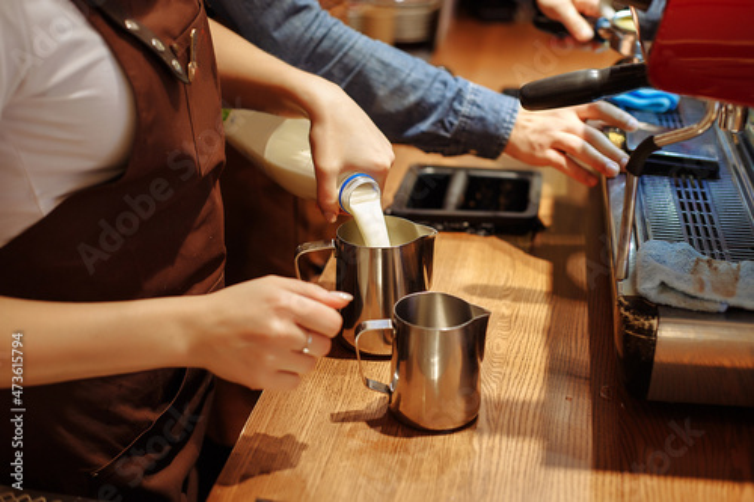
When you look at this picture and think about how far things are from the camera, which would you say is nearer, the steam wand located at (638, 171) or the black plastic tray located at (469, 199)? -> The steam wand is closer.
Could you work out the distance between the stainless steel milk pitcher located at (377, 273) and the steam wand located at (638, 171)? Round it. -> About 1 foot, straight-line.
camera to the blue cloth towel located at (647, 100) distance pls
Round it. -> 5 feet or so.
